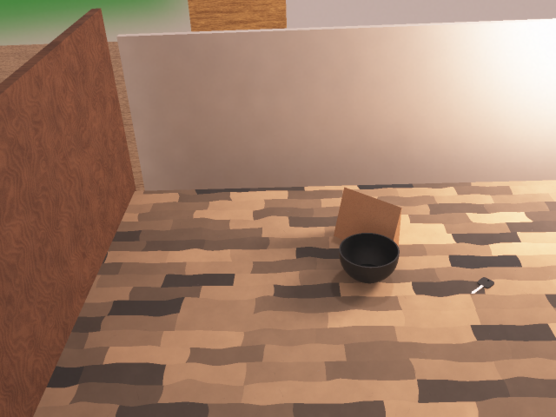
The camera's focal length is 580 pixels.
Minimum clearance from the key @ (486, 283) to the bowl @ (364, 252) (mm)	145
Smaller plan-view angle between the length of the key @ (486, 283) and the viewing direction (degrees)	51
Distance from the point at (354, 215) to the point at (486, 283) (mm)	291
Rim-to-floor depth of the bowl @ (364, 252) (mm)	57
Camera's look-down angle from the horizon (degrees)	32
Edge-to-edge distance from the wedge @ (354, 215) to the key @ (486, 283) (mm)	172
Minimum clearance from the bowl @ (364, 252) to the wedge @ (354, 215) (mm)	27
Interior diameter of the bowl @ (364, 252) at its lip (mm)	109
